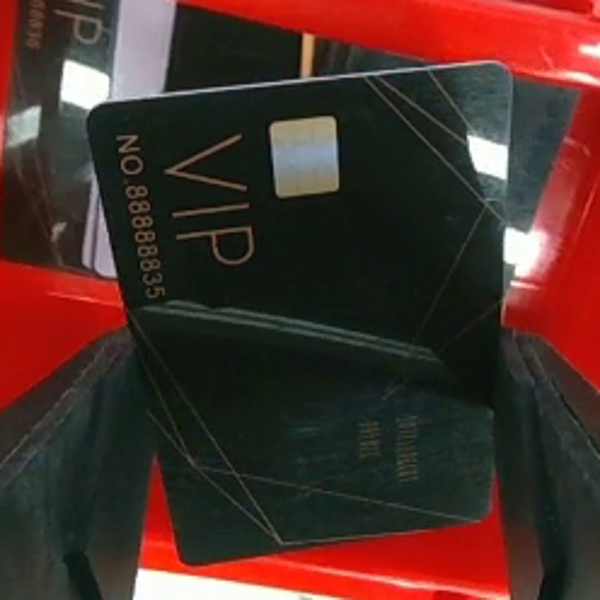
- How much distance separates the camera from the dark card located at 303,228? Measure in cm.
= 13.0
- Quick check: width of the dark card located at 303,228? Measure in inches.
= 2.1
